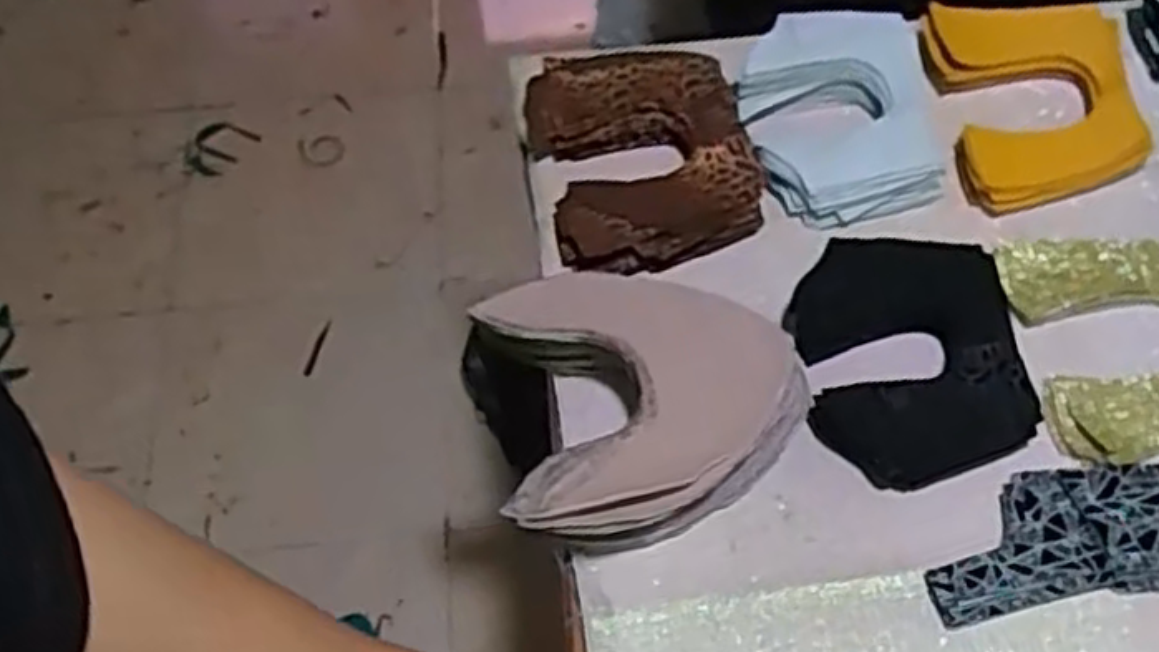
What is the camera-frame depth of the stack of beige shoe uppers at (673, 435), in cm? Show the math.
Opposite edges: (479, 336), (790, 338)
Physical span across the line of sight ≈ 17.9 cm
Span in pixels = √((790 − 479)² + (338 − 336)²) = 311 px
Focal length ≈ 1100 px
Distance from the camera = focal length × physical span / span in pixels = 1100 × 17.9 / 311 = 63.3 cm
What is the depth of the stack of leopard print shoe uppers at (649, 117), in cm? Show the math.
Opposite edges: (528, 159), (757, 160)
Physical span across the line of sight ≈ 15.2 cm
Span in pixels = √((757 − 528)² + (160 − 159)²) = 229 px
Distance from the camera = focal length × physical span / span in pixels = 1100 × 15.2 / 229 = 73.0 cm
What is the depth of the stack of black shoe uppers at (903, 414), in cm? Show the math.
Opposite edges: (807, 414), (1042, 414)
Physical span across the line of sight ≈ 14.1 cm
Span in pixels = 1042 − 807 = 235 px
Distance from the camera = focal length × physical span / span in pixels = 1100 × 14.1 / 235 = 66.0 cm
